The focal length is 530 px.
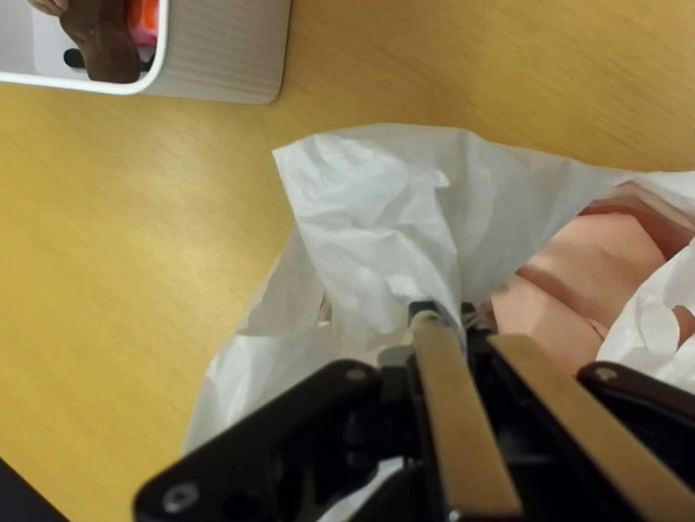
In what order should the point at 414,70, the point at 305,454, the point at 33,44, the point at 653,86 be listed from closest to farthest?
the point at 305,454 → the point at 653,86 → the point at 414,70 → the point at 33,44

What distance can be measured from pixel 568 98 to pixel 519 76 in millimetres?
36

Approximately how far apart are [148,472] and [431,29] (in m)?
0.51

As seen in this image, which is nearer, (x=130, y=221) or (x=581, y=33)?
(x=581, y=33)

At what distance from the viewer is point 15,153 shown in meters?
0.55

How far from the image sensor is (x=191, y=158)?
0.48 m

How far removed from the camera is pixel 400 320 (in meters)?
0.17

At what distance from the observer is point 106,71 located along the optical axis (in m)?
0.47

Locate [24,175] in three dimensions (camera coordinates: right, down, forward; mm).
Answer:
(-336, -88, 554)

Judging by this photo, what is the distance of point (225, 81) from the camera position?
35.6 centimetres

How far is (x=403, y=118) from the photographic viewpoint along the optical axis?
405 millimetres

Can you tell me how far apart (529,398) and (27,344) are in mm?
628

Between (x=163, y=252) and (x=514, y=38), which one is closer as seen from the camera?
(x=514, y=38)

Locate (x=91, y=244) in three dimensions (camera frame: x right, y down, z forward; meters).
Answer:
(-0.259, -0.017, 0.537)

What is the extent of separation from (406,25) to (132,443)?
48.6 centimetres

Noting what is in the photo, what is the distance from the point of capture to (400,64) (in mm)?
398

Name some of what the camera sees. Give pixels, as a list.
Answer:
- light pink shirt (579, 287)

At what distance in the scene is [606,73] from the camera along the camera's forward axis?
351 mm
